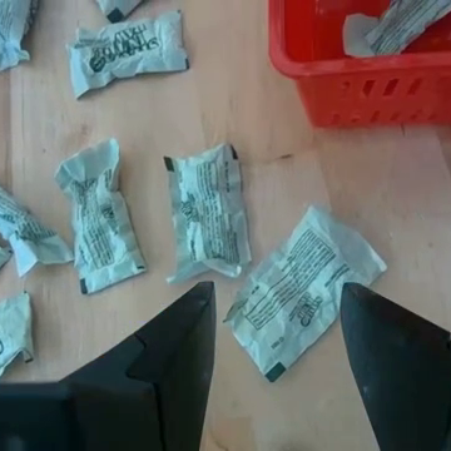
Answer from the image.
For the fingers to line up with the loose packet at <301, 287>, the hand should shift 1 cm right.
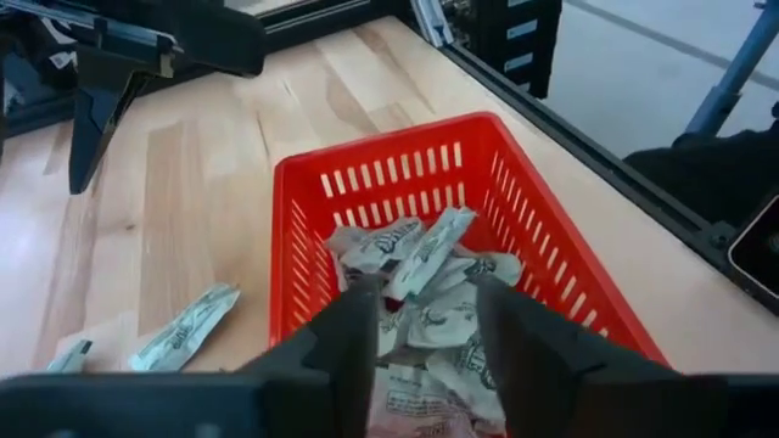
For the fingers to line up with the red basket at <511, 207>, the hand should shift 4 cm right.
